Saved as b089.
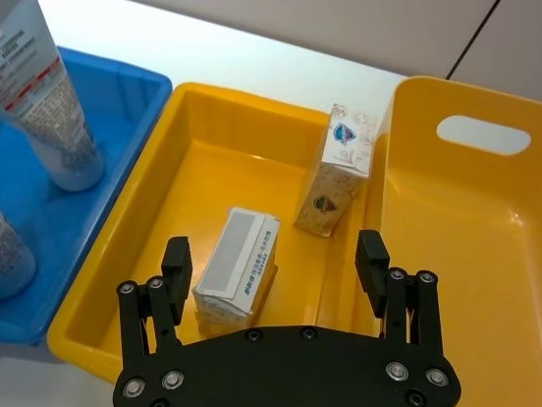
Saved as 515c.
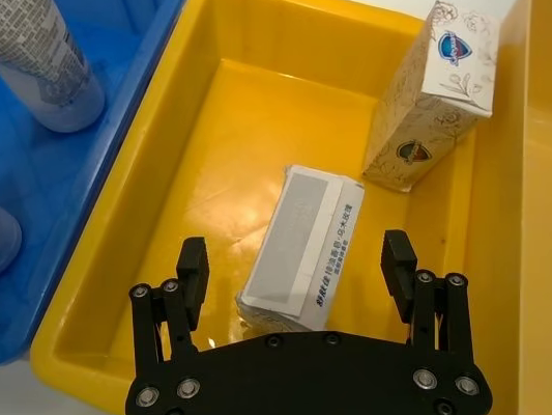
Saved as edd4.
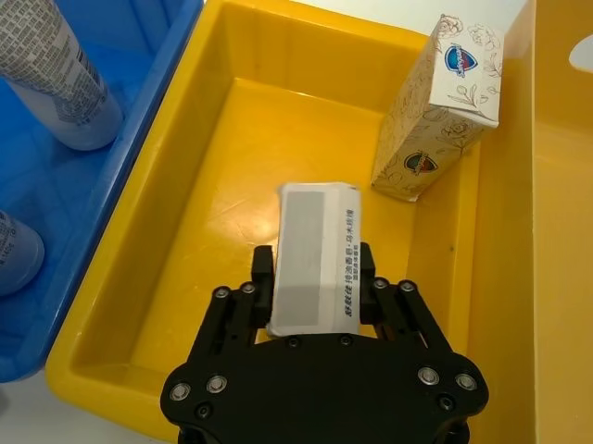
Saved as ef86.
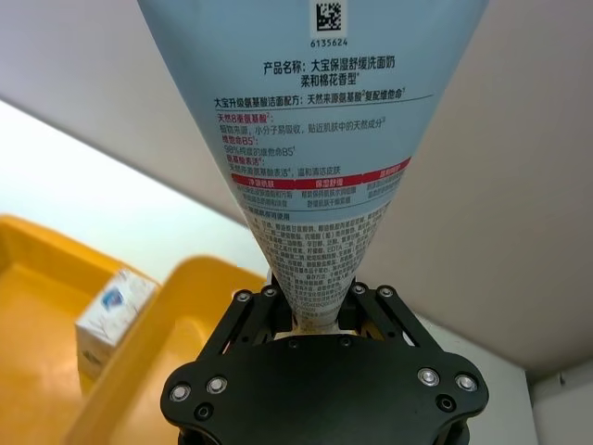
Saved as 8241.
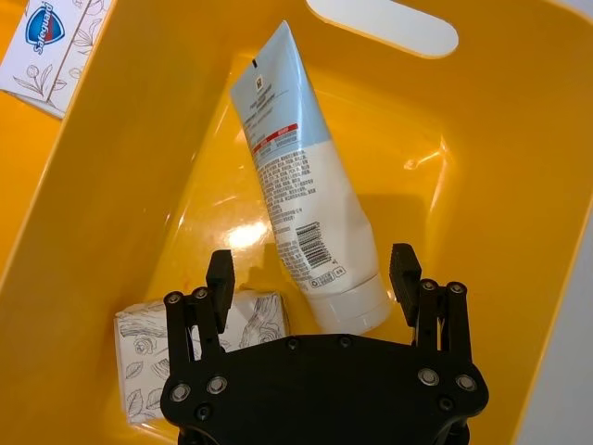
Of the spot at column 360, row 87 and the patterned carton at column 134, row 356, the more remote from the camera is the spot at column 360, row 87.
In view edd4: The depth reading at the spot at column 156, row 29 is 0.25m.
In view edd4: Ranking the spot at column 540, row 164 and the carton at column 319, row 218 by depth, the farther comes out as the spot at column 540, row 164.
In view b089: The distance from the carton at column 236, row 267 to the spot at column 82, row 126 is 0.18m.
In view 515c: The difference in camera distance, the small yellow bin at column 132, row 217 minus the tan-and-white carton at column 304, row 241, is 0.06m.
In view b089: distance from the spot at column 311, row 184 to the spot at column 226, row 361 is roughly 0.19m
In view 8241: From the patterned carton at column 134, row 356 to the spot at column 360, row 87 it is 0.21m.
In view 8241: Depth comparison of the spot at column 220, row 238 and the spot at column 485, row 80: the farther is the spot at column 220, row 238.
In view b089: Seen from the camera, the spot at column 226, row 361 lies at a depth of 0.12m.
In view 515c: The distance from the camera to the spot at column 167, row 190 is 0.26m.
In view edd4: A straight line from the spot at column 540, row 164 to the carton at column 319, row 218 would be 0.22m long.
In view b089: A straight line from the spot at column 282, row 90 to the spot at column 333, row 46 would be 0.10m long.
